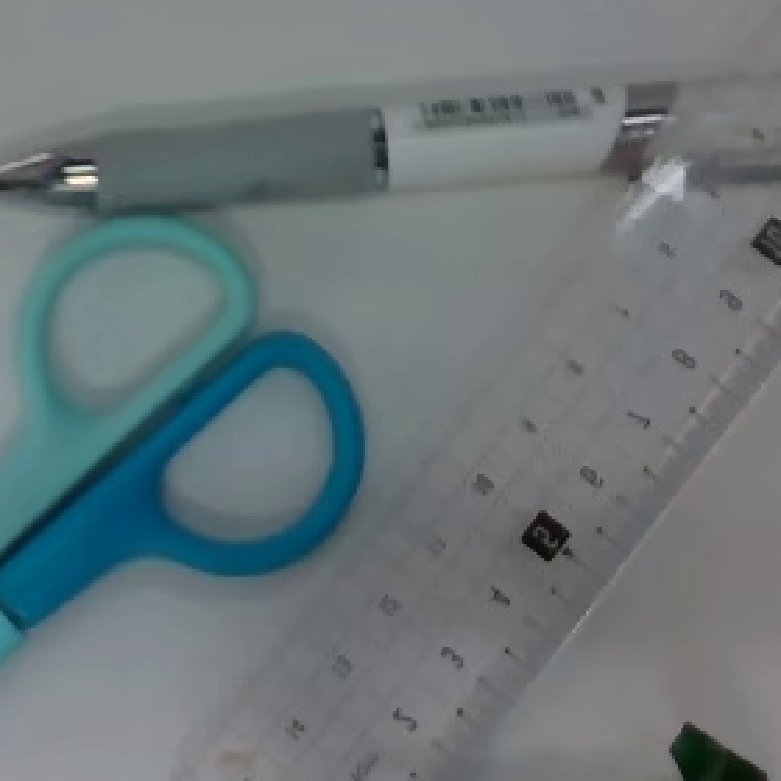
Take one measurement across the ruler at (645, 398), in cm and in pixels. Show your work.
Actual size ≈ 2.9 cm
Opposite edges: (540, 315), (711, 450)
Size in the image = √((711 - 540)² + (450 - 315)²) = 218 px
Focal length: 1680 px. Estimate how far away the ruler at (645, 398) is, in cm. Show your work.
Distance = focal length × actual size / size in the image = 1680 × 2.9 / 218 = 22.3 cm
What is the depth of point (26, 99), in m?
0.244
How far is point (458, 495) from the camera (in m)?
0.231
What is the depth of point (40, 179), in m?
0.237
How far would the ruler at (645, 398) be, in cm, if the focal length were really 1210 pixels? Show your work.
Distance = focal length × actual size / size in the image = 1210 × 2.9 / 218 = 16.1 cm
